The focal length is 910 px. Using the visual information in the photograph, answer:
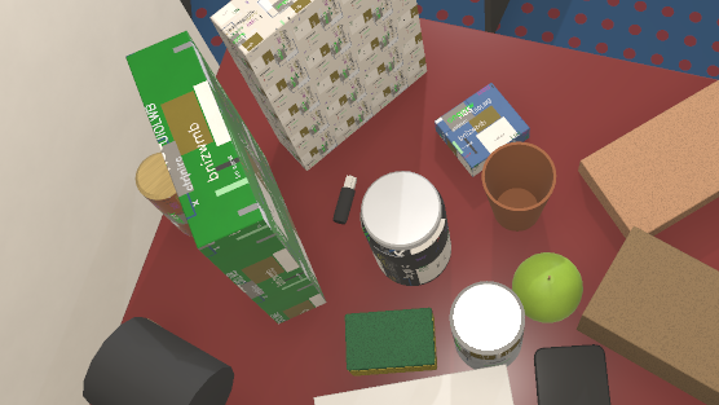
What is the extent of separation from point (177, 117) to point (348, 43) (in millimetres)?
215

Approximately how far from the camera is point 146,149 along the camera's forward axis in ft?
4.35

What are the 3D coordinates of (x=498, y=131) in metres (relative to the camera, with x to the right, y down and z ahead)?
(0.159, -0.081, 1.032)

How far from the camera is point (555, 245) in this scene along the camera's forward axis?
39.61 inches

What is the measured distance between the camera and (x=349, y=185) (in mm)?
1053

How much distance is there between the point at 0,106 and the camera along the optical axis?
0.99 meters

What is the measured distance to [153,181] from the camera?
0.95 metres

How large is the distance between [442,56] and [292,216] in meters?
0.27

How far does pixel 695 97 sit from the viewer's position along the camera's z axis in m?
1.01

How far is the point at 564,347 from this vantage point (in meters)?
0.96

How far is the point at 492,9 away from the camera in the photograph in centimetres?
186.5

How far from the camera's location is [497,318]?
87.7 centimetres

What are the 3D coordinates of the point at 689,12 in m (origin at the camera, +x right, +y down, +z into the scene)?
(0.714, -0.411, 1.934)

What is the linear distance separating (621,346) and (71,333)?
728 millimetres

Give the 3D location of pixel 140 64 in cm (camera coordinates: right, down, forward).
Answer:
(-19.1, -12.1, 81.7)
